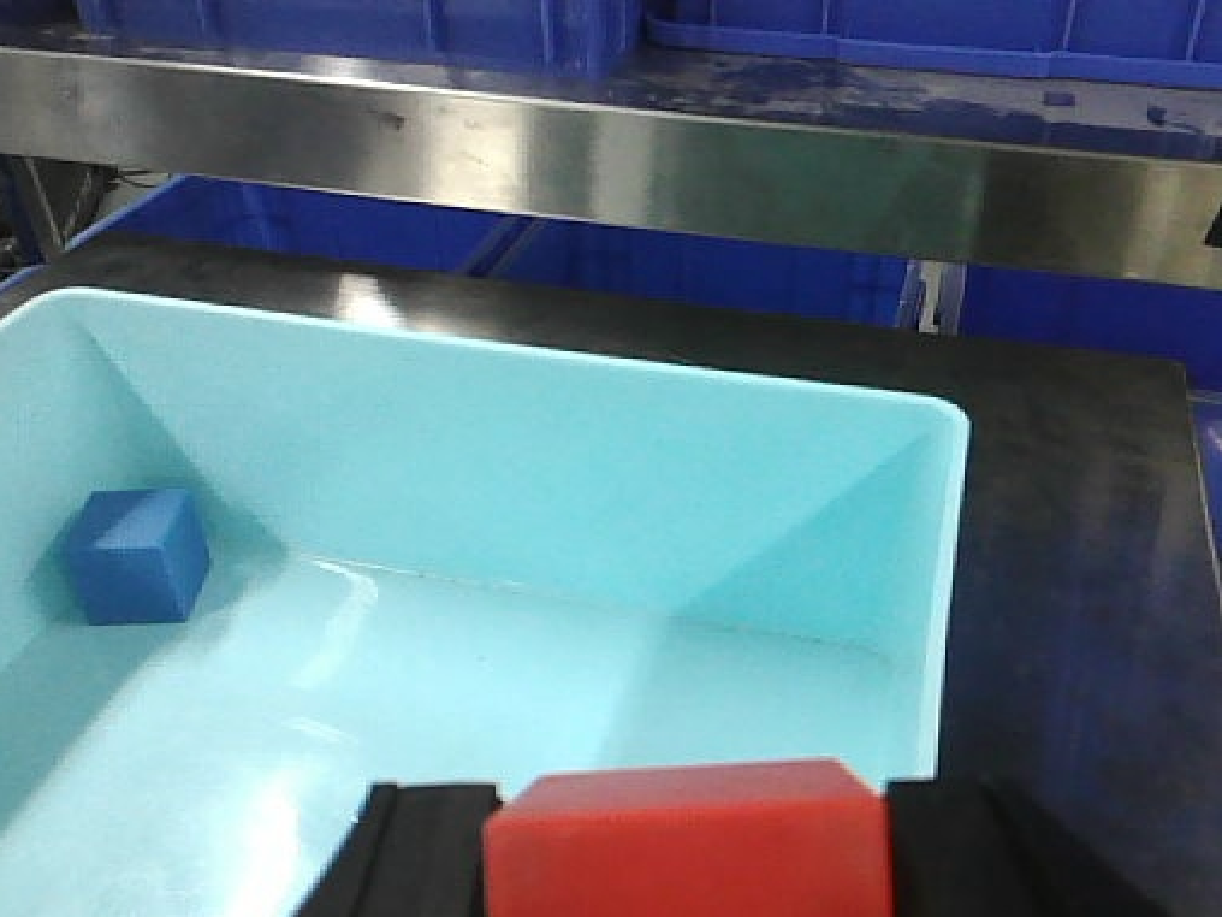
1. Locate the light-blue tub near <506, 564> first; is the blue bin near <1153, 42> on its left or right side in the image?
right
2. in this photo, which way does the red cube near <693, 915> have to slide to end up at the blue bin near <1153, 42>: right or left?
right
3. For the light-blue tub near <506, 564> to reach the blue bin near <1153, 42>, which vertical direction in the image does it need to move?
up
4. The blue bin near <1153, 42> is fixed. To meet it, should the light-blue tub near <506, 564> go farther from the camera or closer to the camera? Reply with one of those two words.
farther
5. Across the image, toward the blue cube near <138, 554>, which way does the light-blue tub near <506, 564> need to go? Left or right?
left
6. Does the red cube near <693, 915> have to move farther from or closer to the camera to get to the blue bin near <1153, 42>?
farther
7. hey, quick one: if someone slid the blue bin near <1153, 42> over to the blue cube near <138, 554>, would it be getting closer to the camera or farther from it?
closer
